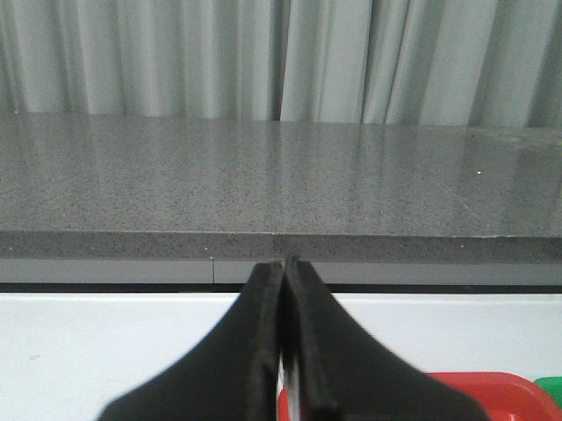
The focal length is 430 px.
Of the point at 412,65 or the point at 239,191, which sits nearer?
the point at 239,191

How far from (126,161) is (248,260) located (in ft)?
1.174

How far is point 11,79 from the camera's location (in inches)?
43.49

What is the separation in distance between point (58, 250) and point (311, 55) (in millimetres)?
766

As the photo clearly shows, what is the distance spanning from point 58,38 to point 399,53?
849mm

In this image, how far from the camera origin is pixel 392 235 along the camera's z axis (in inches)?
22.48

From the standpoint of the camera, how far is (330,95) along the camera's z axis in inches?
43.72

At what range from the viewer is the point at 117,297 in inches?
23.01

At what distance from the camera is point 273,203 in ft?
2.140

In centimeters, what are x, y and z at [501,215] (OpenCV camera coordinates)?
(32.1, 3.5, 63.3)

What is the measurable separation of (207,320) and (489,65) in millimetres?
986

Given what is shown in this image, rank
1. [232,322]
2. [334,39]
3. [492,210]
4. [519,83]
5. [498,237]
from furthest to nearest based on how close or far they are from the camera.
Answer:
[519,83], [334,39], [492,210], [498,237], [232,322]

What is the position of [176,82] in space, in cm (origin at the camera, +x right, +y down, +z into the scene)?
(-27.3, -28.4, 112.4)

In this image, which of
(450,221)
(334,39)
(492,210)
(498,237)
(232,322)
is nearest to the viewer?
(232,322)

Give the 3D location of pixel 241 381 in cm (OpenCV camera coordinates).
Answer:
(-0.6, 2.8, 6.3)

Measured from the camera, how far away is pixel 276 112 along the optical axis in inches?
44.46

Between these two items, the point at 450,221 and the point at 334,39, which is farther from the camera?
the point at 334,39

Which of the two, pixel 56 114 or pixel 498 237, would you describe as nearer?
pixel 498 237

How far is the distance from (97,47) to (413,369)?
3.835 feet

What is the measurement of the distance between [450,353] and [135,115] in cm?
93.7

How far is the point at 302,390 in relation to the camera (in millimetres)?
72

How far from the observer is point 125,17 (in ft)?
3.456

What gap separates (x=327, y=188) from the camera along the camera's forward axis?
716 millimetres
